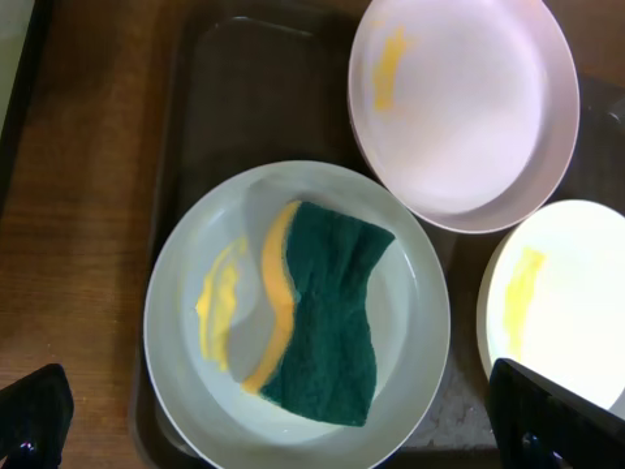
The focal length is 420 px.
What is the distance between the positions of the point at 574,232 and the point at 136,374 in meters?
0.335

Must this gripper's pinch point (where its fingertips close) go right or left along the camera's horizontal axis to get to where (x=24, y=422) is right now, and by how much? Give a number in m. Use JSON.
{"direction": "left", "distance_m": 0.046}

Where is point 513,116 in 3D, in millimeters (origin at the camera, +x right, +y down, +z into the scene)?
(156, -92, 338)

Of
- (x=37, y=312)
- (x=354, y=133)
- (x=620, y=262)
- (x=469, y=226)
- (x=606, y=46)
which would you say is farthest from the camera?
(x=606, y=46)

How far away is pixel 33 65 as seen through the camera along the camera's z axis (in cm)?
22.6

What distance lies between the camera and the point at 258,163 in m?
0.268

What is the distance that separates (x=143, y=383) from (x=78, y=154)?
0.440 ft

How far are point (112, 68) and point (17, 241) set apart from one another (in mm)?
114

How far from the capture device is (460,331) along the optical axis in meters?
0.305

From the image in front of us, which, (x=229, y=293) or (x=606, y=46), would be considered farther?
(x=606, y=46)

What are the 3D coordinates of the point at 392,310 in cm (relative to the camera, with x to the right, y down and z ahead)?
(5.3, 5.1, 28.5)

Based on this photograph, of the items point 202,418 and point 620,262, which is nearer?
point 202,418

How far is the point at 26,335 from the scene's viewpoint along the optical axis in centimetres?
21.0

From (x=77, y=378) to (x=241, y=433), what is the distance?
0.095 metres

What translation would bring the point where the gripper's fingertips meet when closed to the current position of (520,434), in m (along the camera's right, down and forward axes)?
(0.049, 0.006, -0.008)

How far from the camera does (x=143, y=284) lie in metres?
0.234

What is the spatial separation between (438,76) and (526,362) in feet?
0.724

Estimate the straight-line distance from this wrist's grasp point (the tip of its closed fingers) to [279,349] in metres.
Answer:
0.142

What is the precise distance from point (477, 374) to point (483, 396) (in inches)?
0.63

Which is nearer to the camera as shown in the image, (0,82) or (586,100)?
(0,82)

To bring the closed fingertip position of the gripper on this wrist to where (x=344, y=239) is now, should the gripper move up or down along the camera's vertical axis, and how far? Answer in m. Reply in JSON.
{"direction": "up", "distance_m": 0.031}

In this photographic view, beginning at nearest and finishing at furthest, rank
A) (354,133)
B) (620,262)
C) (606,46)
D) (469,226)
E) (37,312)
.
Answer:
(37,312) < (354,133) < (469,226) < (620,262) < (606,46)

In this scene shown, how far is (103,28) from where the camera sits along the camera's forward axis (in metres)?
0.246

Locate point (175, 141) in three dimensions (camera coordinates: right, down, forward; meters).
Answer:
(-0.083, -0.056, 0.251)

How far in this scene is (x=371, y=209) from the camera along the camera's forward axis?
28.2 cm

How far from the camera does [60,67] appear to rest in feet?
0.766

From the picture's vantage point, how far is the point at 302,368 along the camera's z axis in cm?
22.2
